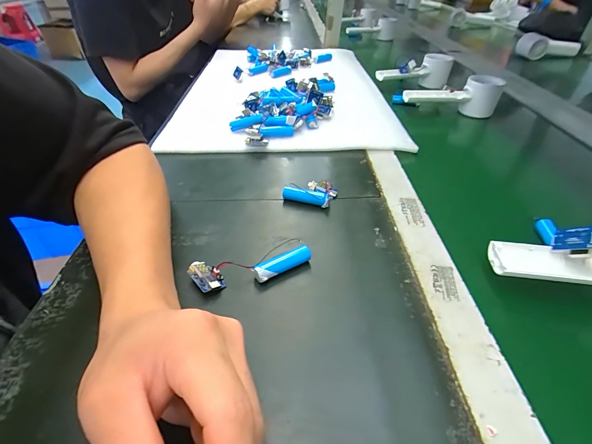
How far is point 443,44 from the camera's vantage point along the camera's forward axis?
1.023 meters

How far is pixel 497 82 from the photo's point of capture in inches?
20.38

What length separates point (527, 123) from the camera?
1.670 ft

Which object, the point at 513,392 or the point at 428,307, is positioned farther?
the point at 428,307

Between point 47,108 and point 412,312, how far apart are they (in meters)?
0.320

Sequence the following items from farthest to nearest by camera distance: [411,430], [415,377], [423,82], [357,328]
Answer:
[423,82] → [357,328] → [415,377] → [411,430]

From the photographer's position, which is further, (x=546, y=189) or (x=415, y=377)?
(x=546, y=189)

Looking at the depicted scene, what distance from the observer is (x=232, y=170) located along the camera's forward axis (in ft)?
1.360

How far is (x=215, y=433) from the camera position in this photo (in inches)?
4.40

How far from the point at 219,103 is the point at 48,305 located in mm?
832

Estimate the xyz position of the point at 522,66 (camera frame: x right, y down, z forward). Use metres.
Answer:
(0.669, -0.458, 0.922)

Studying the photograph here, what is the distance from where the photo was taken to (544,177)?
1.793 feet

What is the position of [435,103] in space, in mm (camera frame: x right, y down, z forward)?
(249, -211, 556)

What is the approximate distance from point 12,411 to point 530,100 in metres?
0.855

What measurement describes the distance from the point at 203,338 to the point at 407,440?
131mm

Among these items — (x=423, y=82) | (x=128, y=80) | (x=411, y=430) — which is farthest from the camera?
(x=128, y=80)

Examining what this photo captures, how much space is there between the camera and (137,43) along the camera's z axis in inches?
31.11

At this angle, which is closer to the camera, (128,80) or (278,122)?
(278,122)

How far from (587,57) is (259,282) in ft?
3.878

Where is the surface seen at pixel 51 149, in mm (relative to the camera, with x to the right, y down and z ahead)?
(-194, -58, 248)

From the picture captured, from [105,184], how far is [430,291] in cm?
27.8

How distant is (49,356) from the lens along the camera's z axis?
0.701 feet

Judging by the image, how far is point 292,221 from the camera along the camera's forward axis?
32.4cm
